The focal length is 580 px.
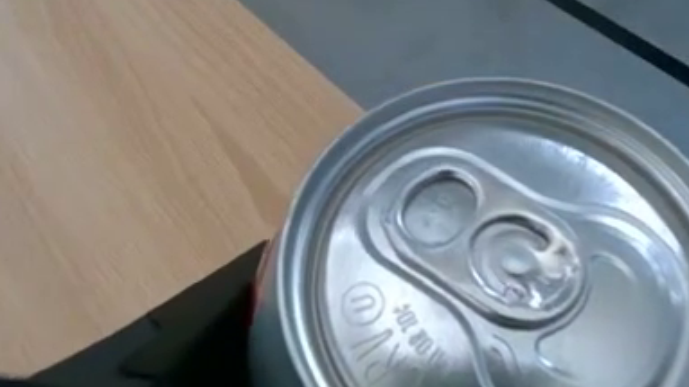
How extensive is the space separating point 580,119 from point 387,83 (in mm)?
1510

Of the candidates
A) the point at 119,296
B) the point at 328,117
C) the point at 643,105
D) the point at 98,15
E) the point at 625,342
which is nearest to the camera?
the point at 625,342

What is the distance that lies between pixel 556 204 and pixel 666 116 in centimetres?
160.0

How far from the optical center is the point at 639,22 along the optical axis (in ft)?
5.33

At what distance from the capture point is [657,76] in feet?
4.96

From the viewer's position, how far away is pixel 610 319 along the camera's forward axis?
0.07 m

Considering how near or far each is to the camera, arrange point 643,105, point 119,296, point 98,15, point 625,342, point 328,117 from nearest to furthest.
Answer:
point 625,342, point 119,296, point 328,117, point 98,15, point 643,105

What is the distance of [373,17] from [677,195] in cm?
171.0

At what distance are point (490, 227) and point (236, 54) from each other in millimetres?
199

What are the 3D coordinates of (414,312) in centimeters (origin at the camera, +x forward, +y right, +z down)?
(7.1, 0.9, 1.4)

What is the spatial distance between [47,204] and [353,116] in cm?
11.5

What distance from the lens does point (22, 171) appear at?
22.9 centimetres

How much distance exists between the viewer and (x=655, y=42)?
5.174 ft

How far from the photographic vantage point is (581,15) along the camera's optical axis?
1.66 metres

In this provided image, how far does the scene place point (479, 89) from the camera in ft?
0.28

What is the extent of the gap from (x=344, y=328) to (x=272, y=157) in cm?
15.4

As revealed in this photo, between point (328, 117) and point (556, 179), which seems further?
point (328, 117)

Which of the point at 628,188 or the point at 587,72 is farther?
the point at 587,72

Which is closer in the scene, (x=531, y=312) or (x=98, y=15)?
(x=531, y=312)

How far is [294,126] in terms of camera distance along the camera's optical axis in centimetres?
22.7

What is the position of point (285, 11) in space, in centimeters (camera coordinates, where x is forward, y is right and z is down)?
(174.1, -17.2, -54.2)

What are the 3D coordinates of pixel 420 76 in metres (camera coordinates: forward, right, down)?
(1.565, 0.209, -0.320)

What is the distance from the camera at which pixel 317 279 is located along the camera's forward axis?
0.07 metres
